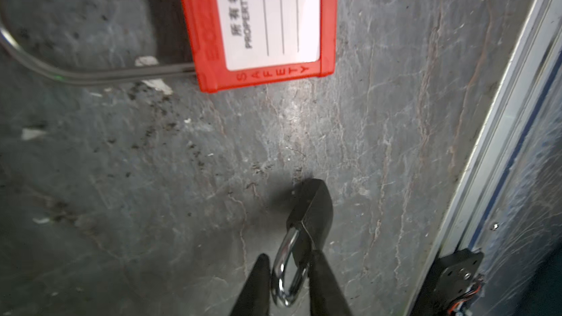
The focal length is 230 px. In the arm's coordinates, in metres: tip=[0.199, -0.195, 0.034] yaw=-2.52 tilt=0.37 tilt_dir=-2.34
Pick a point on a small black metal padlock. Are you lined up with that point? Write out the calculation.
Small black metal padlock: pixel (309, 221)
Where the gripper would land: (268, 222)
Offset right in the picture ≈ 0.012 m
Offset up in the picture ≈ 0.015 m
Picture right, in the arm's axes = (cos(yaw), sin(yaw)) = (cos(-2.52), sin(-2.52)) = (-0.813, -0.582)
Picture up, in the arm's axes = (-sin(yaw), cos(yaw)) = (0.582, -0.813)
Move = offset right * picture right + offset up * picture up = 0.012 * (-0.813, -0.582) + 0.015 * (0.582, -0.813) = (-0.001, -0.019) m
Target = tip + move = (0.199, -0.195) + (-0.001, -0.019) = (0.198, -0.214) m
Length of the move = sqrt((-0.001)^2 + (-0.019)^2) = 0.019 m
Lined up (within 0.02 m)? 0.019 < 0.02, so yes
